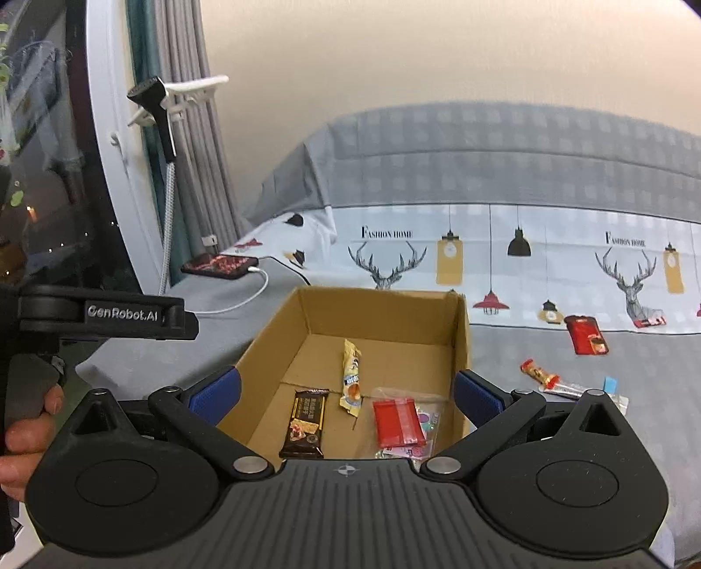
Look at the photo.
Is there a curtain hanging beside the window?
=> Yes, a curtain hangs beside the window.
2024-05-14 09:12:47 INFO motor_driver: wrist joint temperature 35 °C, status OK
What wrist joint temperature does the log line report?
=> 35 °C
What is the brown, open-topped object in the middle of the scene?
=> A cardboard box
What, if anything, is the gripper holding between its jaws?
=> The gripper isn't holding anything; its jaws are open and empty.
Quick one: depth of the red pouch at (586, 335)? Give it in cm. Return JSON.
=> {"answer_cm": 51.4}
Report the point-to-point distance between the dark chocolate bar at (305, 423) and the yellow sachet at (352, 379). Give it in cm. Return JSON.
=> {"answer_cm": 9.5}
